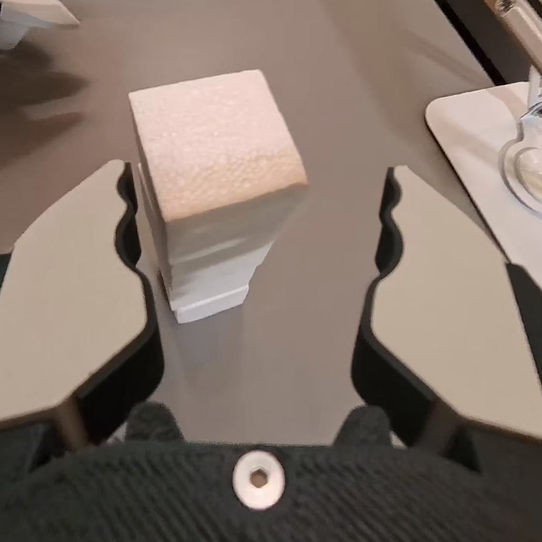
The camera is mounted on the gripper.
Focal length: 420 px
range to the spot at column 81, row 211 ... 10.0 centimetres.
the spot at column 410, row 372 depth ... 7.2 centimetres.
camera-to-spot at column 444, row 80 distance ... 43.0 centimetres.
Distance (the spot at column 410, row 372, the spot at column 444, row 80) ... 45.3 centimetres.
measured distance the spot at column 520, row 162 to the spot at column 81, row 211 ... 42.1 centimetres.
